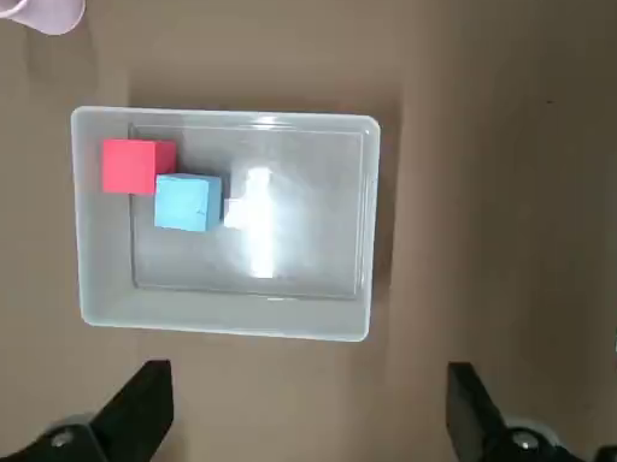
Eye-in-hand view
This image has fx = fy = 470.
Measured in 3D, the distance from pixel (221,455) to pixel (69,194) is 0.412 m.
The depth of pixel (601,255) is 0.562 m.
Out of pixel (610,45) and pixel (221,455), closest to the camera is pixel (610,45).
From pixel (610,45) to pixel (66,134) it is 0.674 m.
In this image, the depth of pixel (180,197) is roughly 0.545 m.
Seen from the camera, pixel (101,144) lies at a depth of 0.544 m.
